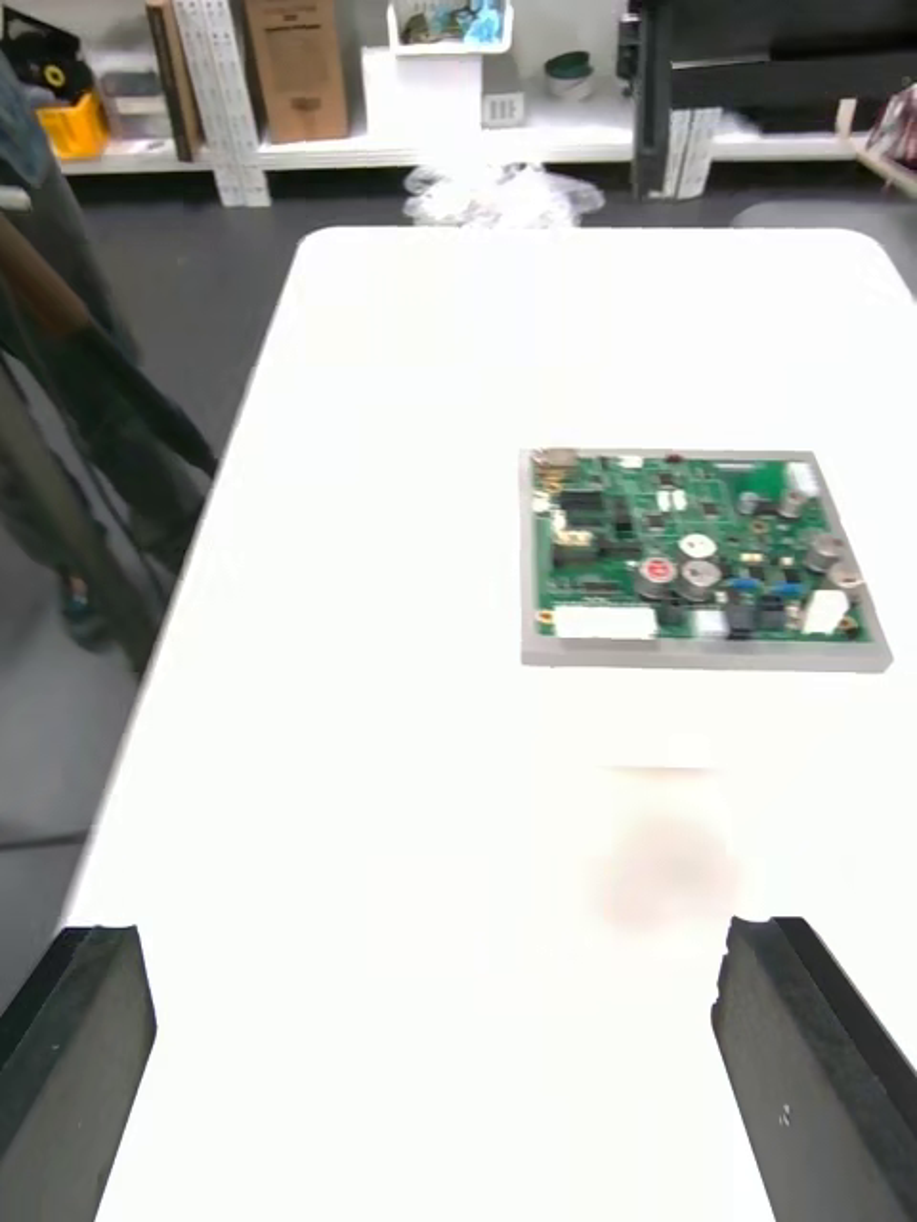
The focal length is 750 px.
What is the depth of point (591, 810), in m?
0.503
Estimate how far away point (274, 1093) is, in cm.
40.6
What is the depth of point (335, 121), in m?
2.290
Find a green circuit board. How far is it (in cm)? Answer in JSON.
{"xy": [749, 548], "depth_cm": 43.8}
